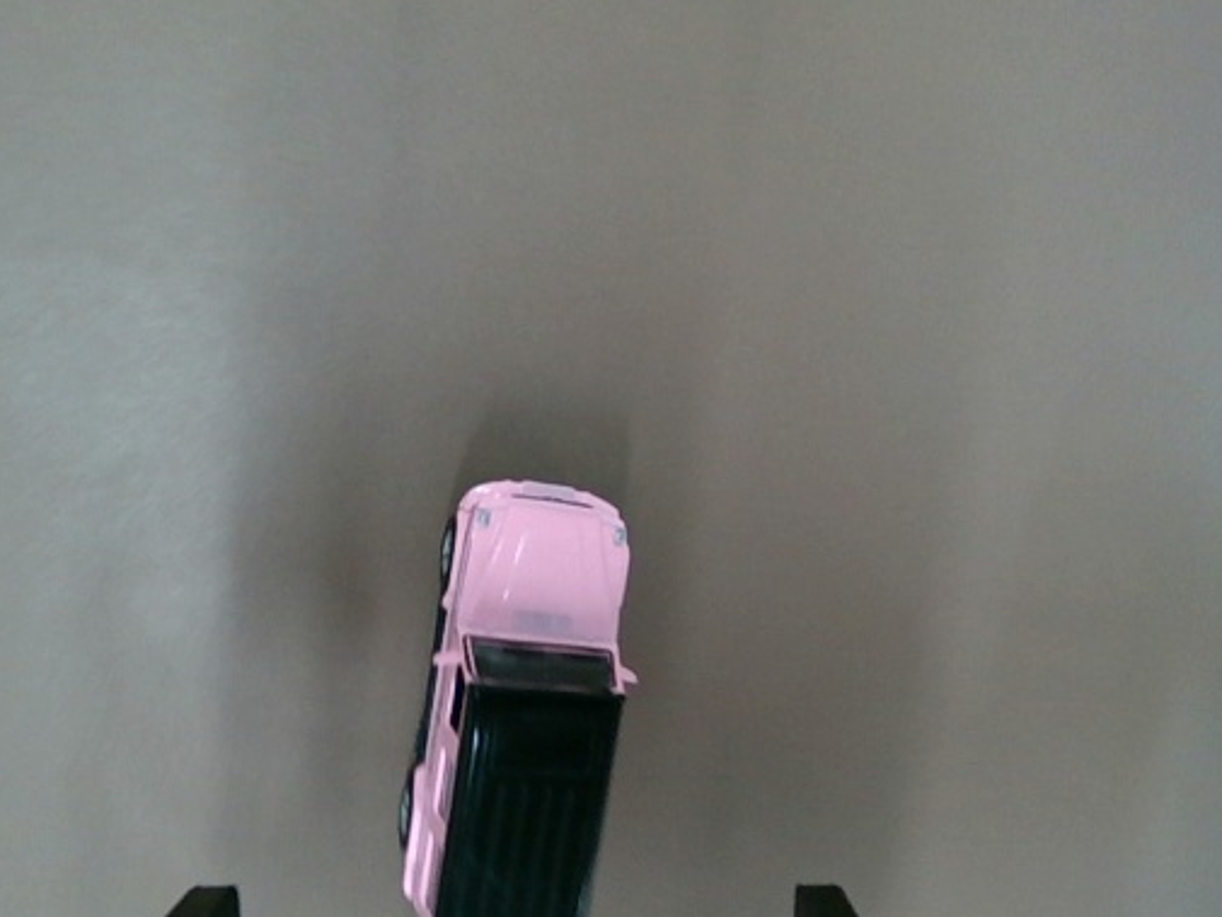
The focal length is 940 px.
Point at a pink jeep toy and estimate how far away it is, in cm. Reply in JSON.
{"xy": [504, 797], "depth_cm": 24.4}
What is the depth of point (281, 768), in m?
0.277
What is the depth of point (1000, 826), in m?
0.351
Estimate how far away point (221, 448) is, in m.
0.261
